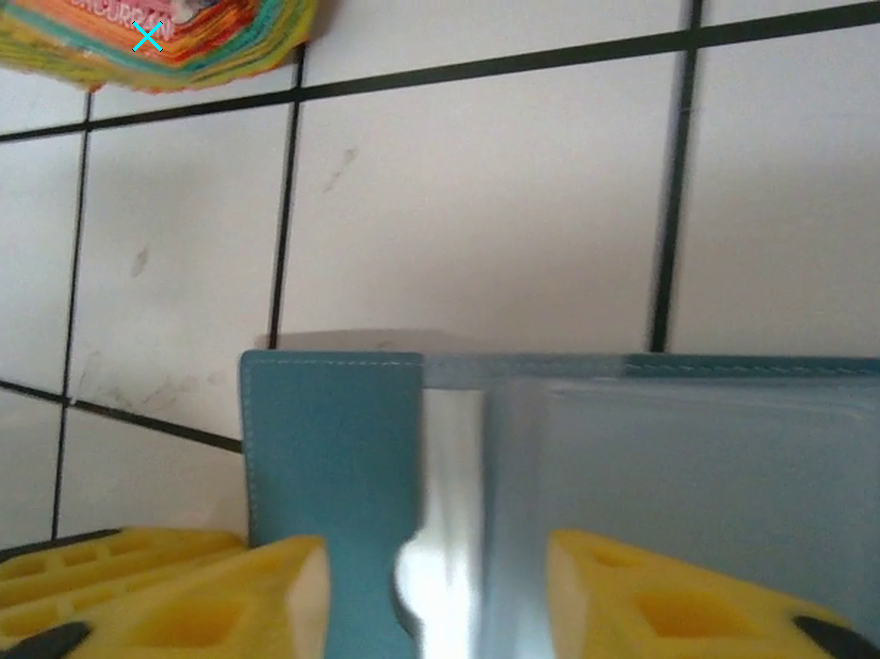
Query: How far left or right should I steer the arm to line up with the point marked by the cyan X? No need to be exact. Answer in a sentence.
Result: My estimate is 7cm left.
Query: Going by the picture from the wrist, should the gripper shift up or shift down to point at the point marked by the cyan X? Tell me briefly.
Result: Up, toward the point marked by the cyan X.
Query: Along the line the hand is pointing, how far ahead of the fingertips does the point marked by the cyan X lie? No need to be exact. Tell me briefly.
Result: The point marked by the cyan X: 9cm.
